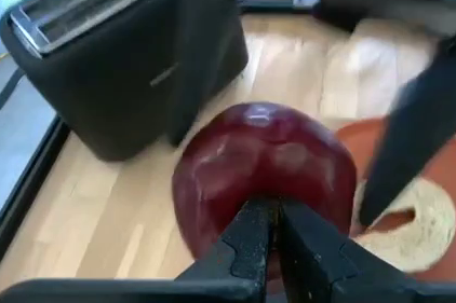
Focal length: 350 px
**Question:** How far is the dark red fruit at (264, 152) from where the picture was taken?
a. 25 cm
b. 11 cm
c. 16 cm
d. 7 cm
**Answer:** b.

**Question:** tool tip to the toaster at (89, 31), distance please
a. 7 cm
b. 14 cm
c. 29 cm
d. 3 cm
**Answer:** c.

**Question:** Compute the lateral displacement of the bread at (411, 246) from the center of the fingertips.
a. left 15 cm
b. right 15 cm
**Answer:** b.

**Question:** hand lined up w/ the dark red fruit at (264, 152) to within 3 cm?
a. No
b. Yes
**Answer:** b.

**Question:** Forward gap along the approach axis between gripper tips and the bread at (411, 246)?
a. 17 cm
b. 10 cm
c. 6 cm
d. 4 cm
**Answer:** a.

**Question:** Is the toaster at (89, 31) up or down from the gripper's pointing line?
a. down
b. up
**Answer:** b.

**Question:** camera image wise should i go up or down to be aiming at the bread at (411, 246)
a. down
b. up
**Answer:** a.

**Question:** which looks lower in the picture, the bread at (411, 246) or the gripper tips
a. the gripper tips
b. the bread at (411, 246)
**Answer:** b.

